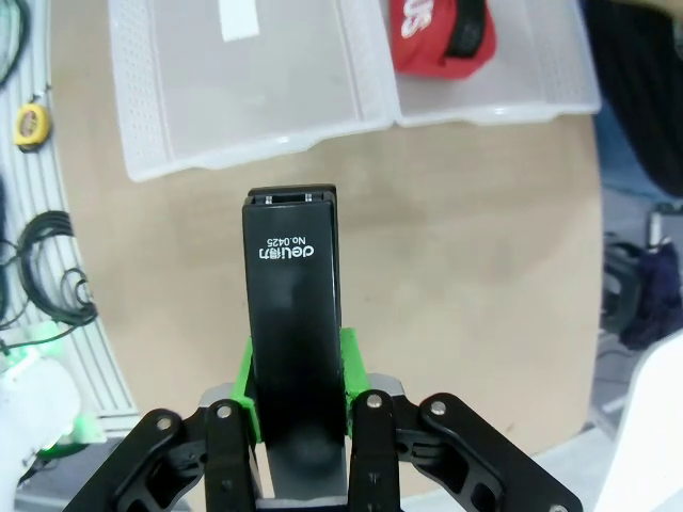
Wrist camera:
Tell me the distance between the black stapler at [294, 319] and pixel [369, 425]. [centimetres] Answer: 3.7 centimetres
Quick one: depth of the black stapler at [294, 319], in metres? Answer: 0.110 metres
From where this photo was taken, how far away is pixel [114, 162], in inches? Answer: 13.0 inches
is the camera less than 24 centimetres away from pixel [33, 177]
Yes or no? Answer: no
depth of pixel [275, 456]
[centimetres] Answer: 11.5 centimetres
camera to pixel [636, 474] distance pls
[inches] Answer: 21.6 inches
